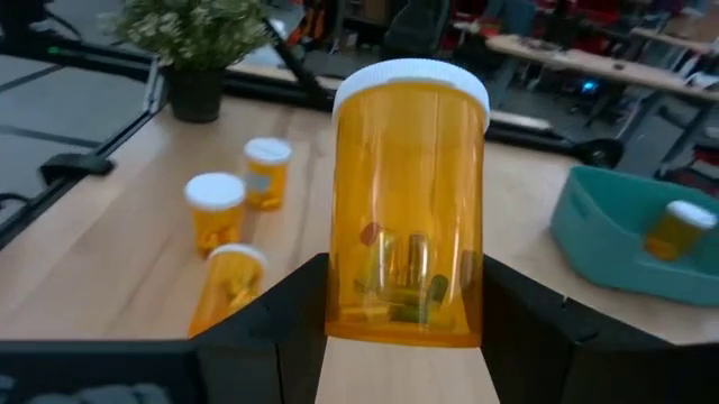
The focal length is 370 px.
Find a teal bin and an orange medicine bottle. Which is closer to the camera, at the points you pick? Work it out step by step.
Teal bin: pixel (612, 202), depth ≈ 47.0 cm
Orange medicine bottle: pixel (410, 113), depth ≈ 8.8 cm
Comparison: 8.8 < 47.0
Answer: orange medicine bottle
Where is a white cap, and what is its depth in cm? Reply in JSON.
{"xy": [216, 189], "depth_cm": 29.5}
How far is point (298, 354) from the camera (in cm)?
7.0
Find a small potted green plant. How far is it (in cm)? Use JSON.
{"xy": [200, 33], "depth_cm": 40.0}
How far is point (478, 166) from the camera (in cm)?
9.4
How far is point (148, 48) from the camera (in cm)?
39.9
